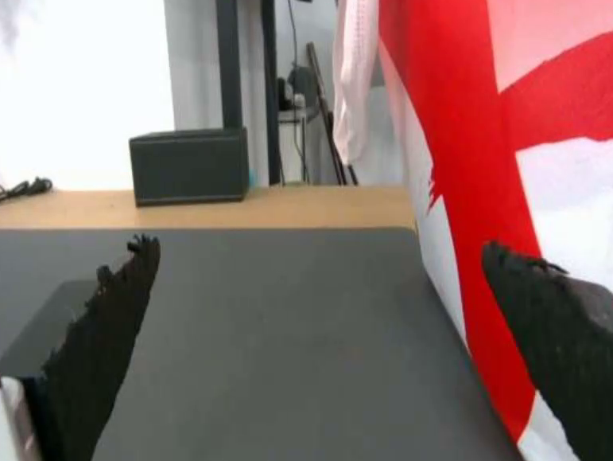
Input: Is the surface at (318, 140) less than 4.3 metres away from where the picture was taken? (yes/no)
Output: yes
Input: If I drew a straight line from the surface at (299, 100) to the surface at (289, 294), how long would it be? Tell me briefly.
Output: Taking depth into account, the surface at (299, 100) and the surface at (289, 294) are 2.177 metres apart.
Input: How far does the surface at (67, 408) lie from the point of view of this shot? Tell me briefly.
Output: The distance from the camera to the surface at (67, 408) is 0.079 metres.
Input: Is the camera more than 0.081 metres away from the surface at (463, 77)? (yes/no)
Output: yes
Input: How far back from the lens is the surface at (273, 240)? Tell me briefly.
Output: Looking through the camera, the surface at (273, 240) is about 0.553 metres away.
Input: I need the actual distance from the surface at (67, 408) to the surface at (318, 140), not the on-screen one. Tell me briefly.
Output: The distance of the surface at (67, 408) from the surface at (318, 140) is about 2.820 metres.
Input: Estimate the camera's range to the surface at (321, 199). Tell me briefly.
Output: From where the picture was taken, the surface at (321, 199) is about 0.735 metres away.
Input: Looking at this photo, what's the depth of the surface at (299, 100)? Tell me briefly.
Output: The range from the camera to the surface at (299, 100) is 2.482 metres.
